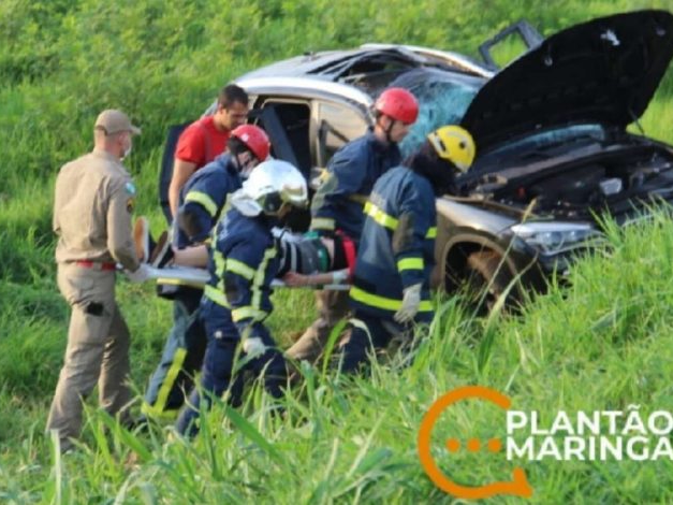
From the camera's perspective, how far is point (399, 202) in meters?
15.8

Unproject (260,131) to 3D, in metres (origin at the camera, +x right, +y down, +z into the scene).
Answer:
(-0.38, -0.61, 16.29)

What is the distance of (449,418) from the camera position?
11622mm

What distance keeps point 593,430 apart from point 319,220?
637 centimetres

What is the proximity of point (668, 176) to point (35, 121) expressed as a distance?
8105mm

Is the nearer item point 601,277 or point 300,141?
point 601,277

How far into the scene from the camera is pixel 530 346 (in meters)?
13.6

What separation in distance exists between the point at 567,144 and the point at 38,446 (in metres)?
4.87

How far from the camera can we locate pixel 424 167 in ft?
52.0

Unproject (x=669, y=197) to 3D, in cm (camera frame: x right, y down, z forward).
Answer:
(187, -31, 1814)

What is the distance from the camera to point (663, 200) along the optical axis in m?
17.3

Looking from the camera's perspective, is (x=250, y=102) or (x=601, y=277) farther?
(x=250, y=102)

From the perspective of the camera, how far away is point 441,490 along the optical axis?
35.4 ft

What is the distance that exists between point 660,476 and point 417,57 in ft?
36.5

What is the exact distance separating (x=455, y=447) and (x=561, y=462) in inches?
20.8

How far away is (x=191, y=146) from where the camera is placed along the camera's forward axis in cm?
1835

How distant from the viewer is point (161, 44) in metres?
29.4

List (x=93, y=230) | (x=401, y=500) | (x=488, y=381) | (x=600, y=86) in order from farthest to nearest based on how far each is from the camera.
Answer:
(x=600, y=86) > (x=93, y=230) > (x=488, y=381) > (x=401, y=500)

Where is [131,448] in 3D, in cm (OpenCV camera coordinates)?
(-75, 72, 1185)

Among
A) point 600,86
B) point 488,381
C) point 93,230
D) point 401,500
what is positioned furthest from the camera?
point 600,86

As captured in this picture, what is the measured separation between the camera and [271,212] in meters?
14.9

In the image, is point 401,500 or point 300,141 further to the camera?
point 300,141

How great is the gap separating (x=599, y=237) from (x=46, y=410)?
316cm
